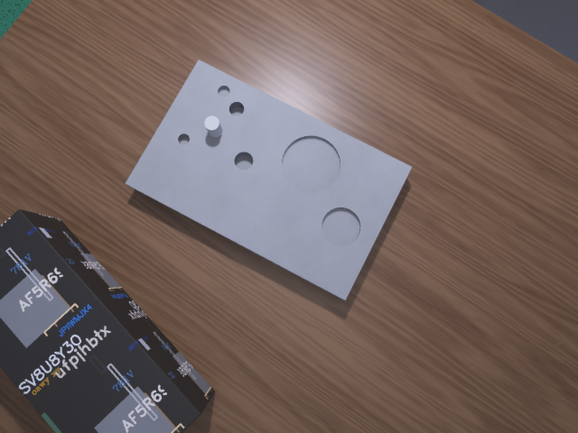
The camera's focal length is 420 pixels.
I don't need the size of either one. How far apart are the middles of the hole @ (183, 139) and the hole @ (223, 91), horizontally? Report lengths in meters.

0.057

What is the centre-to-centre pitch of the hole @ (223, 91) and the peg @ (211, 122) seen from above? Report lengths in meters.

0.037

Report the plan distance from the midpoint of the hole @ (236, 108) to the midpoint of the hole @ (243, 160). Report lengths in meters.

0.049

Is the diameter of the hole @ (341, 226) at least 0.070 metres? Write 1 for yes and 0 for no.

0

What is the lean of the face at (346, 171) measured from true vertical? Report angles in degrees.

90

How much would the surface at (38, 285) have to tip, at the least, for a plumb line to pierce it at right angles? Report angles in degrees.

0

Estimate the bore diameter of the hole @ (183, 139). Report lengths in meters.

0.010

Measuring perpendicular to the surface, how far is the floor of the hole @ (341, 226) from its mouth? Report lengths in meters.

0.005

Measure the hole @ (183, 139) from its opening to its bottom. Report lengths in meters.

0.008

